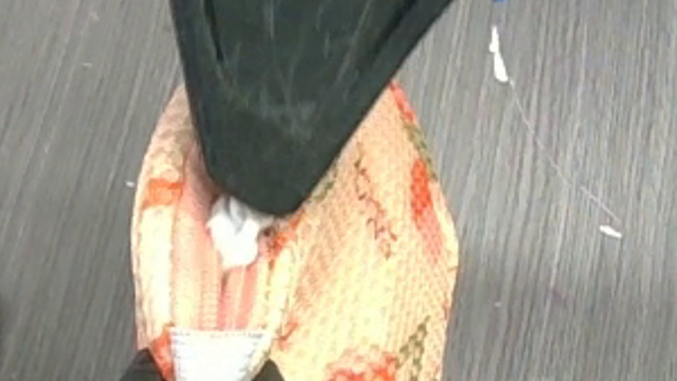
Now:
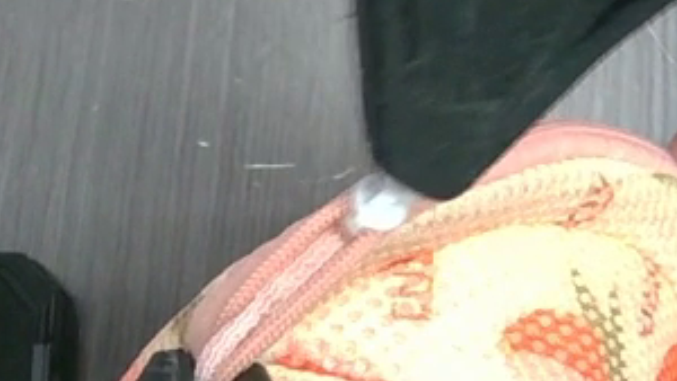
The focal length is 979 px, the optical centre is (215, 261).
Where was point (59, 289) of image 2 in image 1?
out of view
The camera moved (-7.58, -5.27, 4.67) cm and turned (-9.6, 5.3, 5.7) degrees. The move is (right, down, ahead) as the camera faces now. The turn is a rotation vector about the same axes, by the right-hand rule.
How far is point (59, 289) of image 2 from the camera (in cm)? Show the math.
Match in image 1: out of view, so can't triangulate
Estimated depth ≈ 29.4 cm
